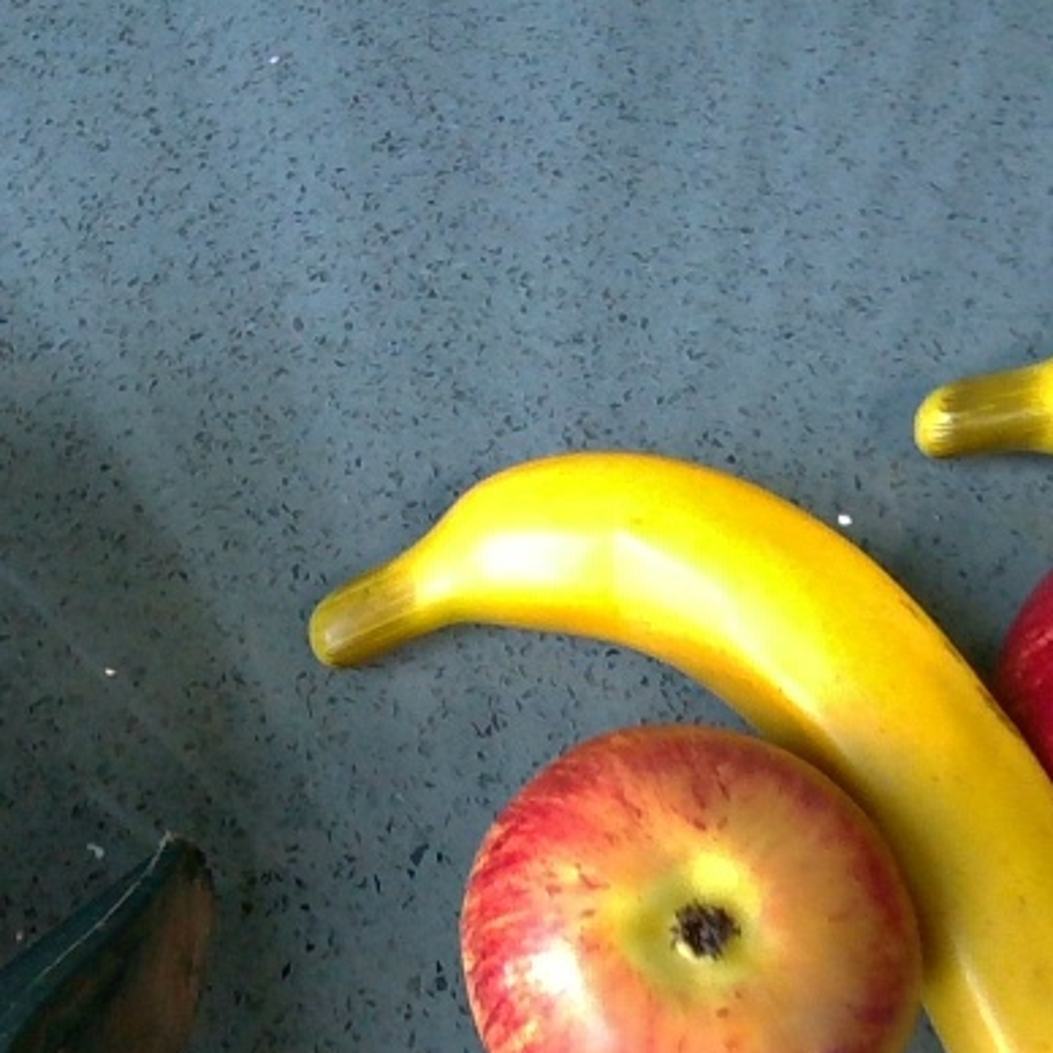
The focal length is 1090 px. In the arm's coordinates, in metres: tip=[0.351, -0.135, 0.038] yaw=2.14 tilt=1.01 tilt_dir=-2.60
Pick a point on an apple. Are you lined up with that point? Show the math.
Apple: at (690, 921)
Spot straight below the gripper: (584, 986)
Gap right in the picture ≈ 0.015 m
Gap up in the picture ≈ 0.010 m
Picture right, in the arm's axes = (cos(yaw), sin(yaw)) = (cos(2.14), sin(2.14)) = (-0.539, 0.842)
Picture up, in the arm's axes = (-sin(yaw), cos(yaw)) = (-0.842, -0.539)
Move = gap right × picture right + gap up × picture up = 0.015 × (-0.539, 0.842) + 0.010 × (-0.842, -0.539) = (-0.017, 0.007) m
Target = tip + move = (0.351, -0.135) + (-0.017, 0.007) = (0.334, -0.128) m
Length of the move = √((-0.017)² + 0.007²) = 0.018 m
Lined up (within 0.02 m)? 0.018 < 0.02, so yes
